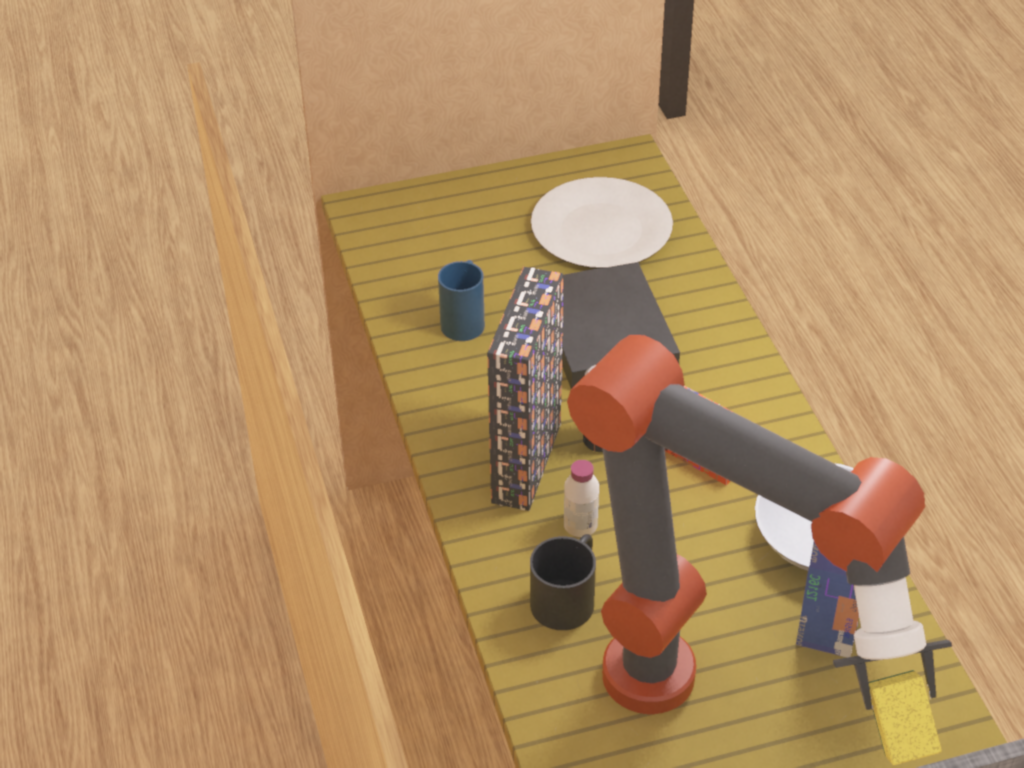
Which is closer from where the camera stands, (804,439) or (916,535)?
(804,439)

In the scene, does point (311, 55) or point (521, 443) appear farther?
point (311, 55)

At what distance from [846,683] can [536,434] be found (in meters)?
0.523

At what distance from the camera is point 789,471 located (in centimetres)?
190.0

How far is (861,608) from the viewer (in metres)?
1.934

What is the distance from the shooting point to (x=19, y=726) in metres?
3.072

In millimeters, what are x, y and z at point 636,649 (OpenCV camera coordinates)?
(151, 321, 2125)

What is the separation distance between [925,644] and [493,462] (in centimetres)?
68.7

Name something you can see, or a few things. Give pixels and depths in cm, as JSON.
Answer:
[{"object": "box", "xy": [525, 387], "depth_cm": 227.1}, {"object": "plate", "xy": [601, 222], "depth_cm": 288.1}]

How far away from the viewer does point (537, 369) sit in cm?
230.3

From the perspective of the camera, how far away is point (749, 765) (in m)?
2.145

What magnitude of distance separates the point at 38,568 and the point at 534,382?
142.6 centimetres

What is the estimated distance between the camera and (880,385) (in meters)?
3.655

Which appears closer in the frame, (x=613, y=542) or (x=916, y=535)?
(x=613, y=542)

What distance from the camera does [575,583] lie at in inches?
92.27

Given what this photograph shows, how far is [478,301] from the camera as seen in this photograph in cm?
264.6

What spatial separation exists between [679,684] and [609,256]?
85.4cm

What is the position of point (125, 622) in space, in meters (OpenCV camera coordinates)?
(-0.711, 0.439, 3.232)
